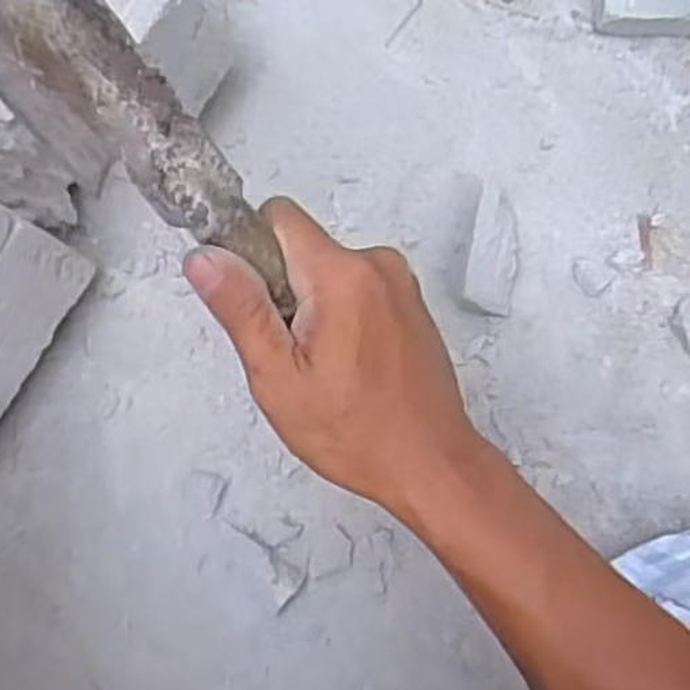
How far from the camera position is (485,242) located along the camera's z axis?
551 mm

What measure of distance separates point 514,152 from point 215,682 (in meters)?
0.395

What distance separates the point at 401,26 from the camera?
60.3 centimetres

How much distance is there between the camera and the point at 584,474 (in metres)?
0.571

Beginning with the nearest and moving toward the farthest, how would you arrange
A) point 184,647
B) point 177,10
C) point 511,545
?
point 511,545 < point 177,10 < point 184,647

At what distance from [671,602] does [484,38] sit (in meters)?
0.386

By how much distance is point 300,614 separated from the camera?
56.8 cm

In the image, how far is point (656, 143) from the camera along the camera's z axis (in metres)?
0.595

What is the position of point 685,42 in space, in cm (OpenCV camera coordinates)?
(22.9, -20.4, 59.8)

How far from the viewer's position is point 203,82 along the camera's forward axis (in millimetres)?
543

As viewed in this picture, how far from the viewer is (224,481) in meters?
0.573

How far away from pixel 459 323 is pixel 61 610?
31.5 centimetres

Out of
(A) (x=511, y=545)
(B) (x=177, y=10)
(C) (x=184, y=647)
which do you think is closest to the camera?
(A) (x=511, y=545)

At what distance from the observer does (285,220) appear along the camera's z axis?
0.356 m

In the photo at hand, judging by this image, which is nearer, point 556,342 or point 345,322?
point 345,322

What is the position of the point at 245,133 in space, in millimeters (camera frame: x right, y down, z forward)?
(-67, -142, 594)

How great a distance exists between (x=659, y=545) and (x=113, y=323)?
373 mm

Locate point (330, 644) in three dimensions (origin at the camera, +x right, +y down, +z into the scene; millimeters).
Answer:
(-9, 190, 567)

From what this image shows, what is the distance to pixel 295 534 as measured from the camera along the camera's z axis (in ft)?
1.870

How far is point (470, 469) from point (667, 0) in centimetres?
38.8

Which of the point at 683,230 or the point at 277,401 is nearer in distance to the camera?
the point at 277,401

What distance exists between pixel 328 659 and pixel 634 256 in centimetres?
32.7

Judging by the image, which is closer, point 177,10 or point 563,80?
point 177,10
